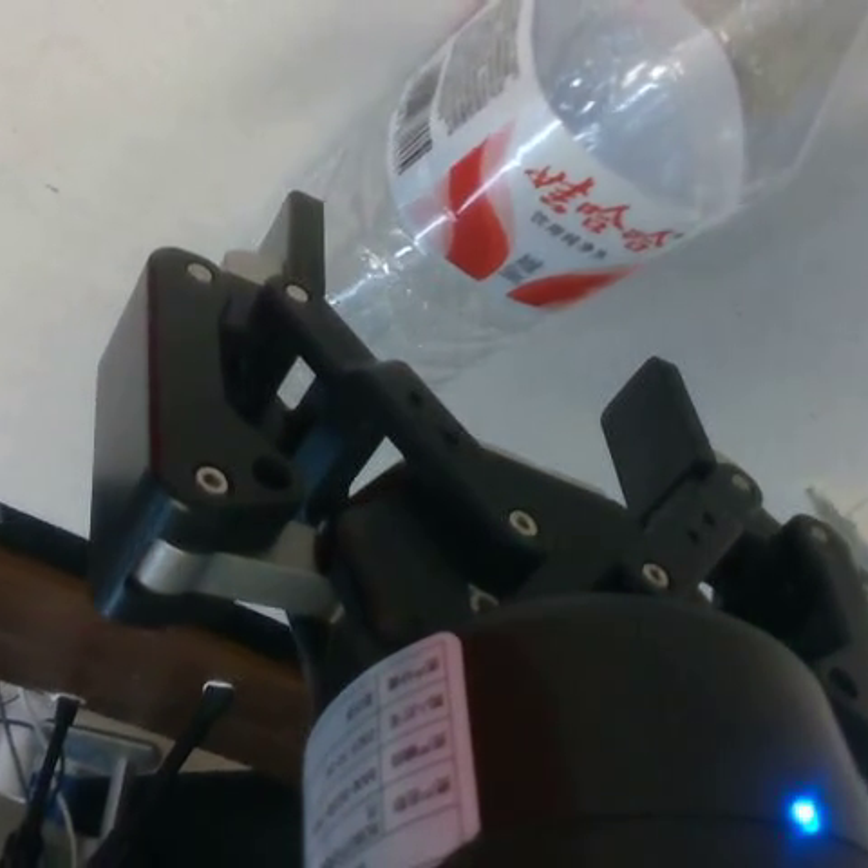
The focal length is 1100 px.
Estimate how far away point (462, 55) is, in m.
0.241
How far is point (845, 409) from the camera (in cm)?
38.0
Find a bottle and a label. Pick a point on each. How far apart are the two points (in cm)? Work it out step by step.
Bottle: pixel (575, 136), depth ≈ 21.5 cm
Label: pixel (498, 190), depth ≈ 23.1 cm
Difference in the image plane ≈ 1.4 cm
Depth difference = 23.1 - 21.5 = 1.6 cm
Straight-line distance = √(difference in the image plane² + depth difference²) = √(1.4² + 1.6²) = 2.1 cm
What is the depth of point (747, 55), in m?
0.207
